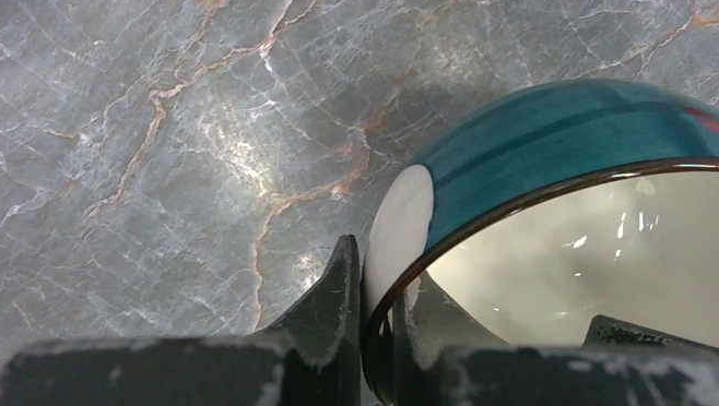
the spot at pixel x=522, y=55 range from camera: 0.19 m
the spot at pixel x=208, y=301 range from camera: 0.22 m
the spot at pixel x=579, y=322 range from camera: 0.16 m
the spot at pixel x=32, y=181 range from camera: 0.20 m
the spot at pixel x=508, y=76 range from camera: 0.20 m
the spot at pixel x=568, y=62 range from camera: 0.20 m
